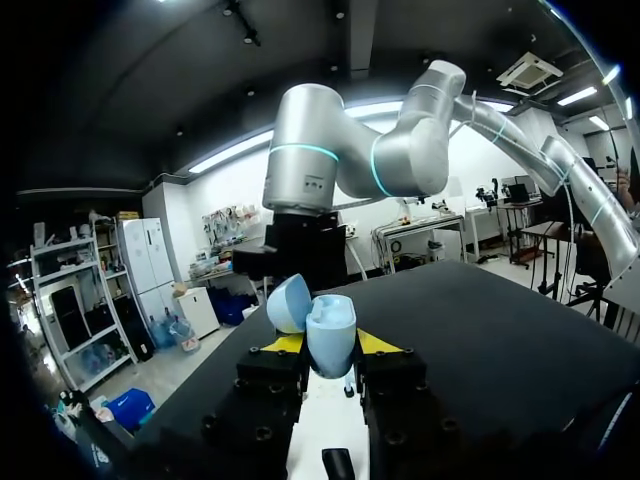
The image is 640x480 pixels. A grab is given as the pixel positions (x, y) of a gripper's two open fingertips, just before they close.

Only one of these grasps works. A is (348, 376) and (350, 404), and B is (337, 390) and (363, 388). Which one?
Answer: A

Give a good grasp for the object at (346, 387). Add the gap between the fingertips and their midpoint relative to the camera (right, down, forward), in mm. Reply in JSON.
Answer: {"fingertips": [[347, 402], [350, 378]], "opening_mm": 43, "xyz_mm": [17, 167, 216]}

